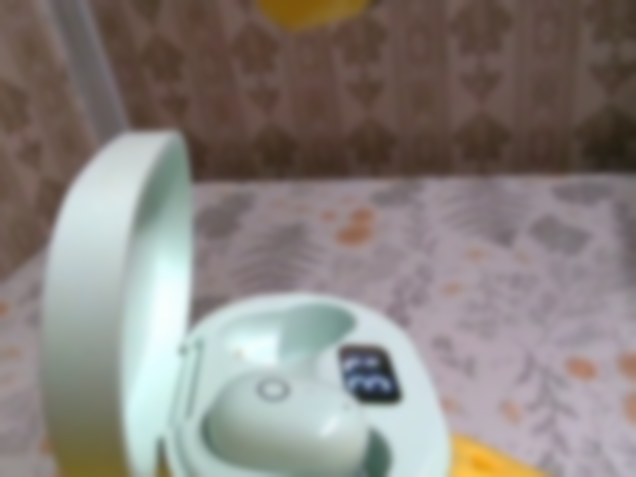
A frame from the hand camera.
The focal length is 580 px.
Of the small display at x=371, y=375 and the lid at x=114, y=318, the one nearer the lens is the lid.
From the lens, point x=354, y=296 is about 0.53 m away.
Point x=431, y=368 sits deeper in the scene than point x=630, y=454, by 0.09 m.
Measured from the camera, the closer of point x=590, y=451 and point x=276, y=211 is point x=590, y=451.
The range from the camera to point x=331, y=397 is 0.07 m.
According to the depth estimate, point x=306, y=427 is 0.07 m from the camera.
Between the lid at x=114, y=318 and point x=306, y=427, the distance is 0.03 m.
